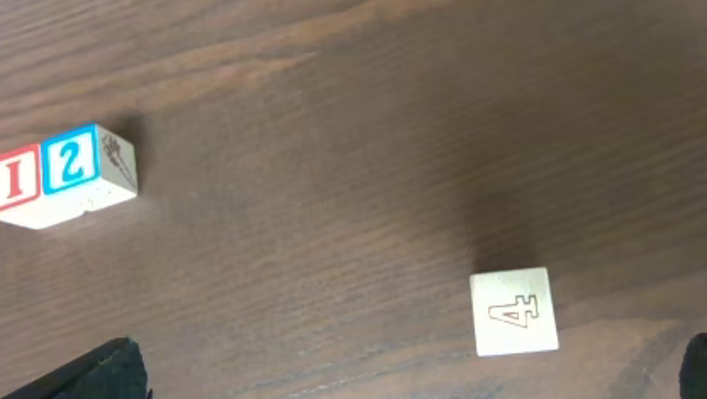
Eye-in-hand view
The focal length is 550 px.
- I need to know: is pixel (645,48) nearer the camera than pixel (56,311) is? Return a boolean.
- True
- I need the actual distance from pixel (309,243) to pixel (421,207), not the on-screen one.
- ~5cm
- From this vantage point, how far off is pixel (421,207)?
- ~25cm
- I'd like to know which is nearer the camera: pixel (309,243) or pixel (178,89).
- Pixel (309,243)
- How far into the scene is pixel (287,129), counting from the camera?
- ~28cm
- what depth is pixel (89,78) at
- ~32cm
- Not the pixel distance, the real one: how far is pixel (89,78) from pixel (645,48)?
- ~30cm
